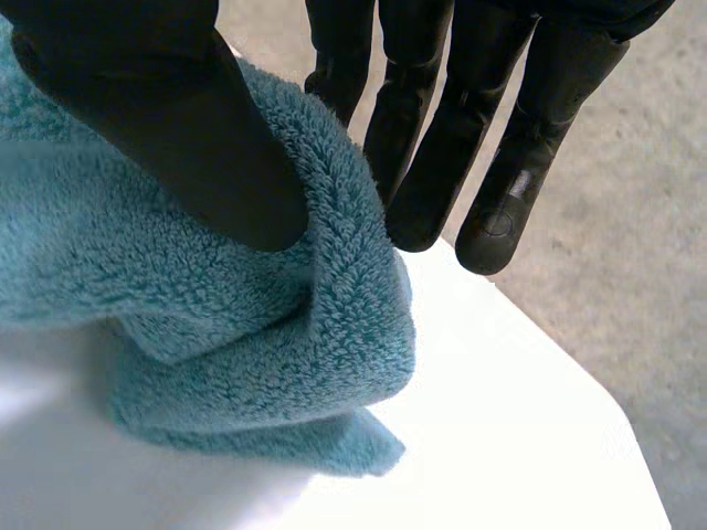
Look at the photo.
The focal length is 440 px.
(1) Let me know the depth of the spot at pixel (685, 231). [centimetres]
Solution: 56.5 cm
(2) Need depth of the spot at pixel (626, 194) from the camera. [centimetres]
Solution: 57.9 cm
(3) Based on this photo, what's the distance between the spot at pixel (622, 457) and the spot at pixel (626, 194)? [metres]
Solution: 0.331 m
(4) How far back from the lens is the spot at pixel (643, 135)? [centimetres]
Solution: 55.6 cm
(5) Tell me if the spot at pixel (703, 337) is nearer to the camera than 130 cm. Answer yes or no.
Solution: yes
